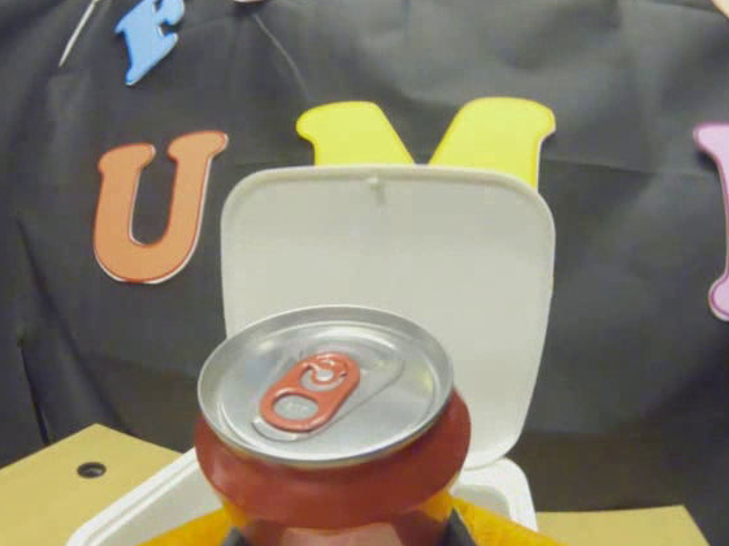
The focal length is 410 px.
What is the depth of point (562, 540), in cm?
45.4
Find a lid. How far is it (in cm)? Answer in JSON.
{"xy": [324, 381], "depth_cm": 8.6}
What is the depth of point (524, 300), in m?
0.205
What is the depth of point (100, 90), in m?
0.666
